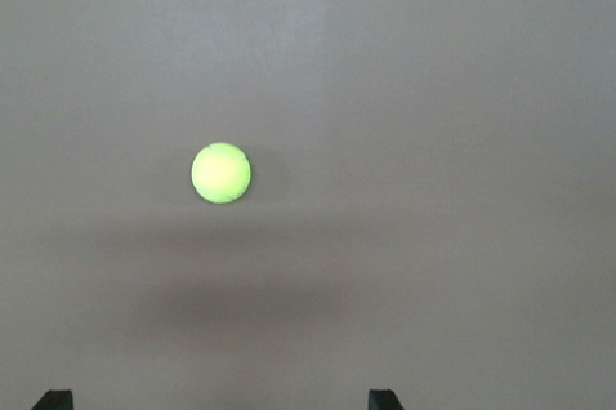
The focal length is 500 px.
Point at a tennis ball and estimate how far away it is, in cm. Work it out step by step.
Pixel: (222, 172)
Edge pixels: (221, 142), (221, 203)
Size in pixels = 203 - 142 = 61 px
Physical size ~ 6.6 cm
Distance from the camera = focal length * physical size / size in pixels = 500 * 6.6 / 61 = 54.1 cm
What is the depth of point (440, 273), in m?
0.612
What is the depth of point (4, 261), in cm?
59.9
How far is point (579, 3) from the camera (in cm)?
55.2
